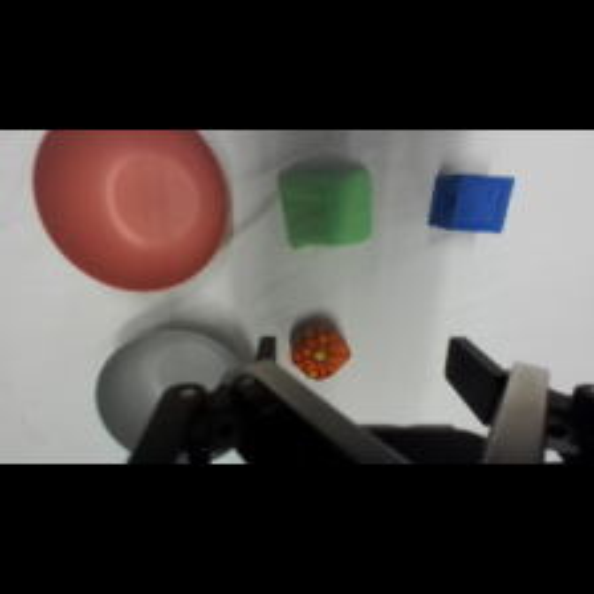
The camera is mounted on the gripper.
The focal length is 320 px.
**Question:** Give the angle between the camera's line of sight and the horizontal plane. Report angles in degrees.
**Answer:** approx. 74°

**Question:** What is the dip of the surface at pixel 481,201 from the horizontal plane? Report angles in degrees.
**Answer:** approx. 4°

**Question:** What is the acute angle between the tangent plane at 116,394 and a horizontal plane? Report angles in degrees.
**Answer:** approx. 58°

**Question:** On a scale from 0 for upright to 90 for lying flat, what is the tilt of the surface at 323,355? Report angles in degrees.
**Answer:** approx. 88°

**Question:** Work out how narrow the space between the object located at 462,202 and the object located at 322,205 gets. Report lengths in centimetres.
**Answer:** approx. 6 cm

